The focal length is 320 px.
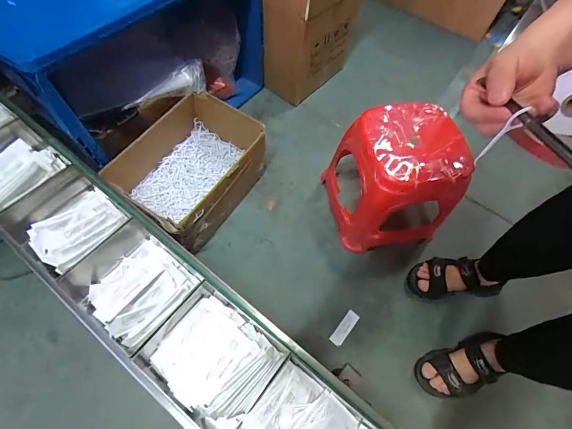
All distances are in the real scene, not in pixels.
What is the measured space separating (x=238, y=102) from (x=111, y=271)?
802 mm

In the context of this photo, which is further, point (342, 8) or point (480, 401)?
point (342, 8)

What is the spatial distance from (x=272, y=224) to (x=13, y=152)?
0.586 metres

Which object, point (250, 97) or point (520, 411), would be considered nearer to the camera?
point (520, 411)

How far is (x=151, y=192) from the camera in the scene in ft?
2.937

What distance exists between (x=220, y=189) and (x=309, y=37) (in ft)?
1.929

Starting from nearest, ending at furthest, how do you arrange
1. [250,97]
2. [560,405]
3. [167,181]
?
[560,405] → [167,181] → [250,97]

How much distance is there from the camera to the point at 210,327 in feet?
1.456

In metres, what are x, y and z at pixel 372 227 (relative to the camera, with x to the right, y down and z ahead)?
(0.218, 0.033, 0.809)

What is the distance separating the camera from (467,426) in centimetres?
72.1

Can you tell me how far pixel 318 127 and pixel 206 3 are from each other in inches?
19.84

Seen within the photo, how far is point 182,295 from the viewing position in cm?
45.5

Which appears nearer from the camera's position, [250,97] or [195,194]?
[195,194]

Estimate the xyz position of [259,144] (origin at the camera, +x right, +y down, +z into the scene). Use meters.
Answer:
(-0.071, -0.187, 0.848)

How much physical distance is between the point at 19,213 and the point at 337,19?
100.8 cm

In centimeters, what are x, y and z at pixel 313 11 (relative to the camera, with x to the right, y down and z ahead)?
(8.0, -58.0, 91.5)

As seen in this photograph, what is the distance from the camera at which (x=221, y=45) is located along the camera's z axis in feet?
3.551

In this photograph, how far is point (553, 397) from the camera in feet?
2.263

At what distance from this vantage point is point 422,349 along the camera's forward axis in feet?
2.629

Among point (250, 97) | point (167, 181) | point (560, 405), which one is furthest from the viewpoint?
point (250, 97)

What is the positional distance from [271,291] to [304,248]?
0.153 metres

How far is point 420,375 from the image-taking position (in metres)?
0.732

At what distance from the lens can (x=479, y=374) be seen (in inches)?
28.05
